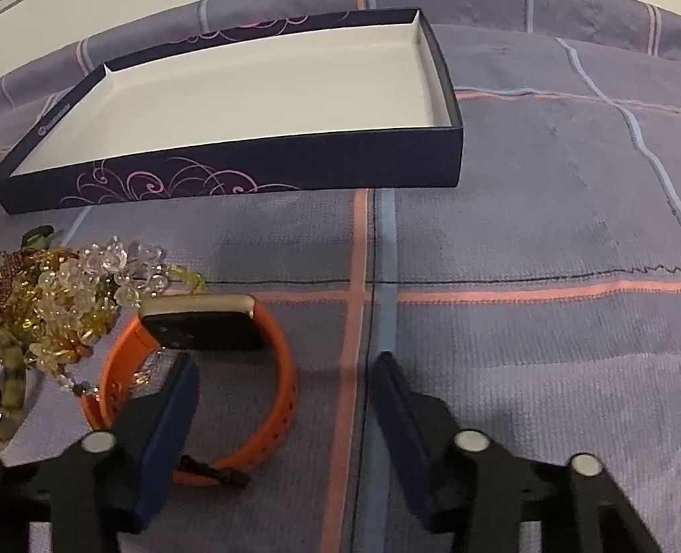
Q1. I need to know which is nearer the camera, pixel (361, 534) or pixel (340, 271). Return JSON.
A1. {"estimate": "pixel (361, 534)"}

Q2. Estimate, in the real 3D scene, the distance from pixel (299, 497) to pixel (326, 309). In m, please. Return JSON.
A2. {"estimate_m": 0.067}

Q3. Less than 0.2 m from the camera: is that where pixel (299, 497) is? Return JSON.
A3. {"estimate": true}

